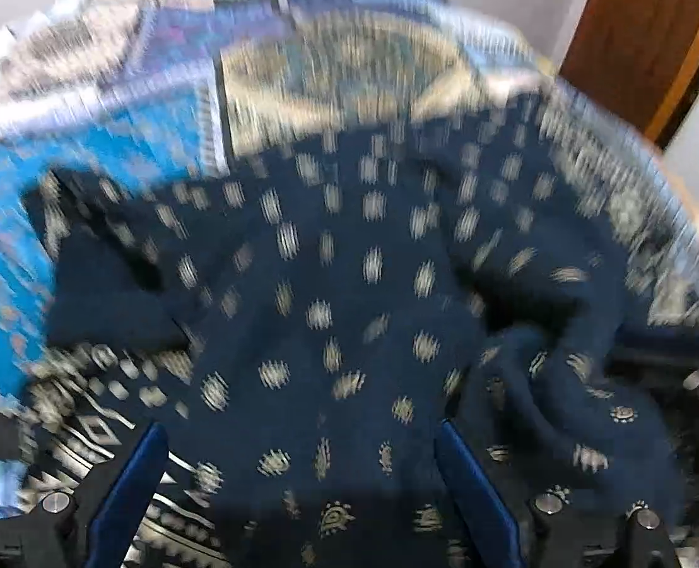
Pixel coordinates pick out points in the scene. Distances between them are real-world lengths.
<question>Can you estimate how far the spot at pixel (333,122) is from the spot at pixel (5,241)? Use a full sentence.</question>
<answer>The direct distance between the spot at pixel (5,241) and the spot at pixel (333,122) works out to 26.1 centimetres.</answer>
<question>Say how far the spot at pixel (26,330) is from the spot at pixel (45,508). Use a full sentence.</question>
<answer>The real-world distance between the spot at pixel (26,330) and the spot at pixel (45,508) is approximately 19.1 centimetres.</answer>
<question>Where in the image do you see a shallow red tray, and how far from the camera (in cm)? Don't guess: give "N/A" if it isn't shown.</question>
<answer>N/A</answer>
